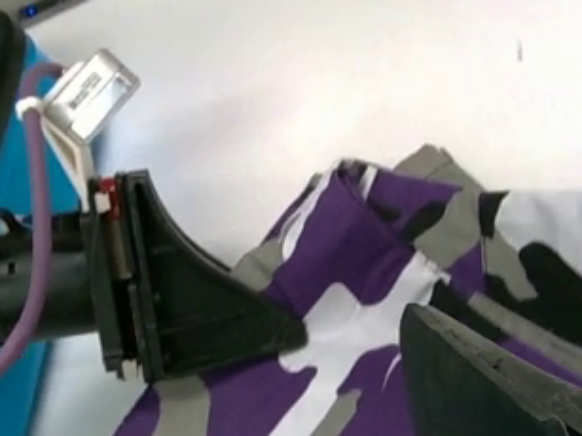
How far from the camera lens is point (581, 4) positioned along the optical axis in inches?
17.41

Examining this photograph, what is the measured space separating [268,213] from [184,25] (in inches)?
8.61

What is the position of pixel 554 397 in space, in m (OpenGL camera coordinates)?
(0.034, -0.023, -0.099)

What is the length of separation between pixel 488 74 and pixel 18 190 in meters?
0.300

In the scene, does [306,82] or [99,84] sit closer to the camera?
[99,84]

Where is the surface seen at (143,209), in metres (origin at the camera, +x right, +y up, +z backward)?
(-0.070, 0.004, -0.347)

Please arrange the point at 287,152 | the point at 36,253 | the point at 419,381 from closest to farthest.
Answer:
the point at 419,381, the point at 36,253, the point at 287,152

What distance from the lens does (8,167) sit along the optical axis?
0.470 meters

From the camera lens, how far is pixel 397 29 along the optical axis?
501 mm

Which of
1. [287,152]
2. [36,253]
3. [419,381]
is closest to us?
[419,381]

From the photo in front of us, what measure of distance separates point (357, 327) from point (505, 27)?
207mm

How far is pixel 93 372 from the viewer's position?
1.623 ft

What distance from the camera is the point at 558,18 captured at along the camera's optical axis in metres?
0.445

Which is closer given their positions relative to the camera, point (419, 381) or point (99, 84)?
point (419, 381)

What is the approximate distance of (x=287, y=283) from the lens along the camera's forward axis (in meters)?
0.391

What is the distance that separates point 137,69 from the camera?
62.0cm

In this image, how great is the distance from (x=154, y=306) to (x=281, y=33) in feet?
0.909

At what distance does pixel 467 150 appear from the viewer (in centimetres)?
43.4

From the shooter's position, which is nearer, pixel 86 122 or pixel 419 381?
pixel 419 381

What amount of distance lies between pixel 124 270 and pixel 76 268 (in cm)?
2.2

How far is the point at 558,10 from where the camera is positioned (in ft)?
1.470

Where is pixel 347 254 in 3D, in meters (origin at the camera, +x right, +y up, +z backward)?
(0.028, -0.019, -0.387)
